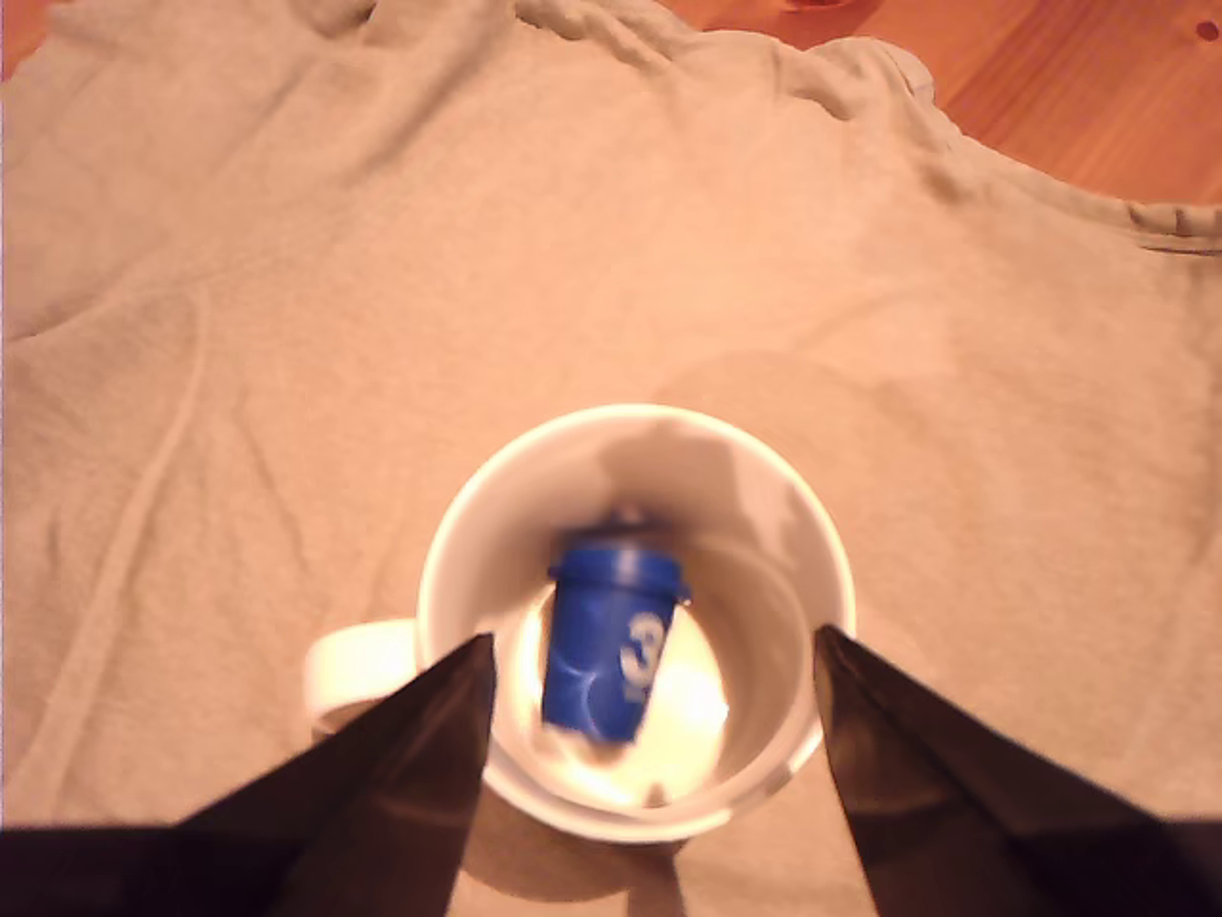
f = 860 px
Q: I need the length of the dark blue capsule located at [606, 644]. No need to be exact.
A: 4 centimetres
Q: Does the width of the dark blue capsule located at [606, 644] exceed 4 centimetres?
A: No
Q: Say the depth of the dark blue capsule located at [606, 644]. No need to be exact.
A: 18 centimetres
